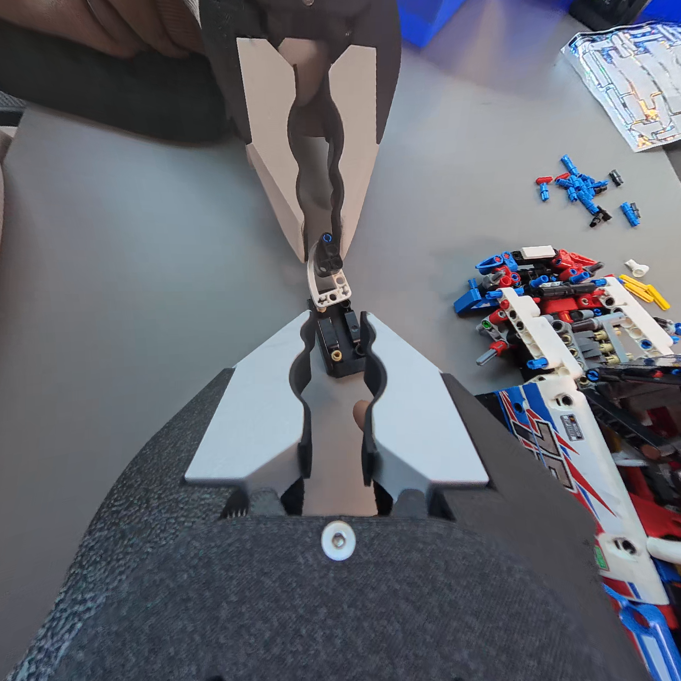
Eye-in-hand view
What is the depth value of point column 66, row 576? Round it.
12 centimeters from the camera.
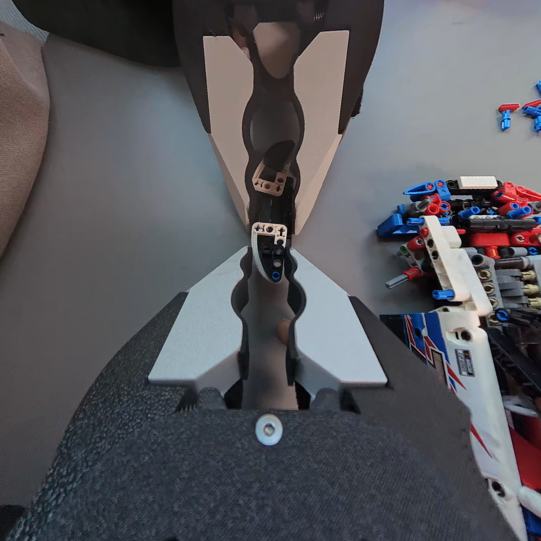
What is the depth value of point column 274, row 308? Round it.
16 centimeters from the camera.
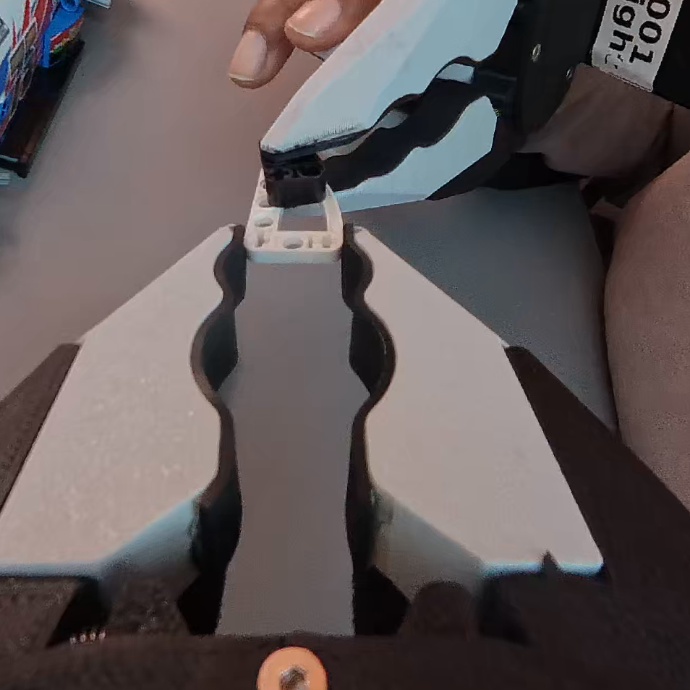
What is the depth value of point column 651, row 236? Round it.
30 centimeters from the camera.
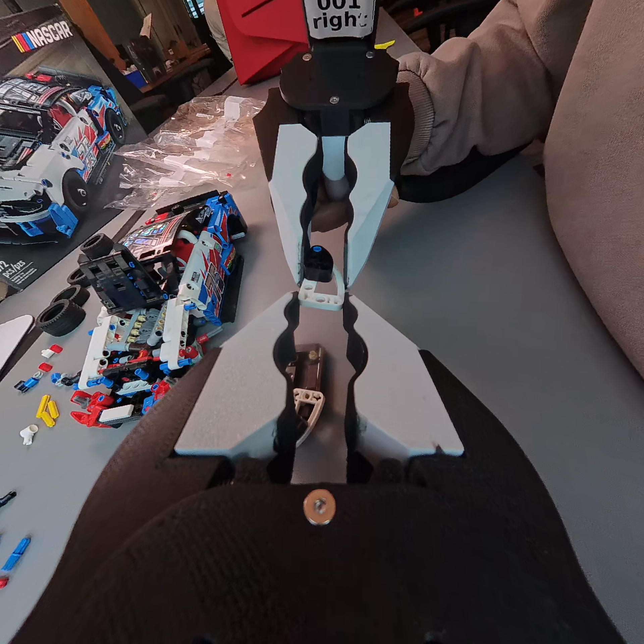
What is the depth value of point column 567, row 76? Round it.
18 centimeters from the camera.
